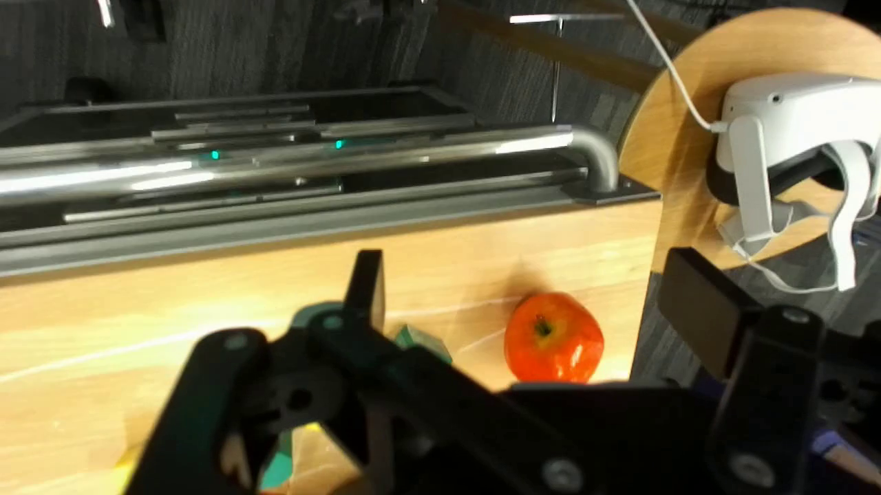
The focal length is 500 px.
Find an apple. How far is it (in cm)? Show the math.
Location: (553, 337)
Edge pixels: (504, 336), (603, 337)
Apparent span = √((603 - 504)² + (337 - 336)²) = 99 px
Actual span ≈ 7.5 cm
Depth = focal length · actual span / apparent span = 500 · 7.5 / 99 = 37.9 cm
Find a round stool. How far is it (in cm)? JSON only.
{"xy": [689, 137], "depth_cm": 51.9}
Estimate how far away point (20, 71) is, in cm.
97.0
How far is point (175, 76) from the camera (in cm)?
104.5
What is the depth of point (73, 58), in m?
0.983
